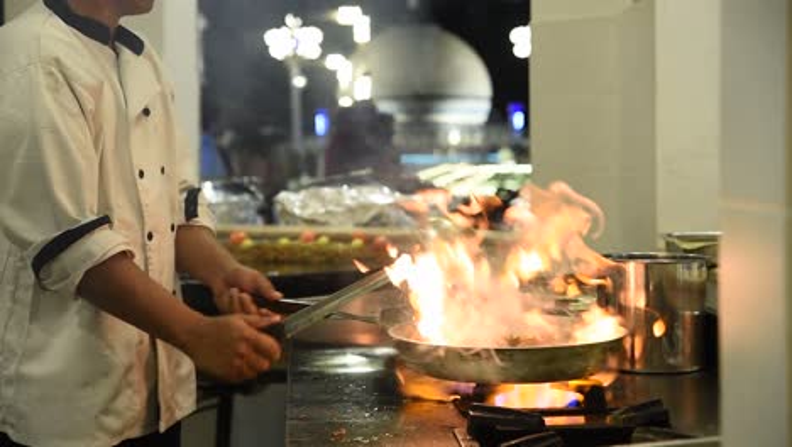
distance from camera to the stainless steel pot near x=660, y=310? 182 cm
I want to know how far the frying pan near x=484, y=359 is from the stainless steel pot near x=660, y=310. 35 cm
How much distance separates the camera from pixel x=738, y=217? 106 cm
I want the one farther from the camera, pixel x=557, y=285 or the metal tongs near x=317, y=307. Pixel x=557, y=285
In this picture, how far from the camera is the frying pan near x=484, y=359? 160 cm
Where along the depth axis is pixel x=743, y=136, counting from the camera? 105 cm
I want to know how far pixel x=633, y=309 is from the camera. 183 cm
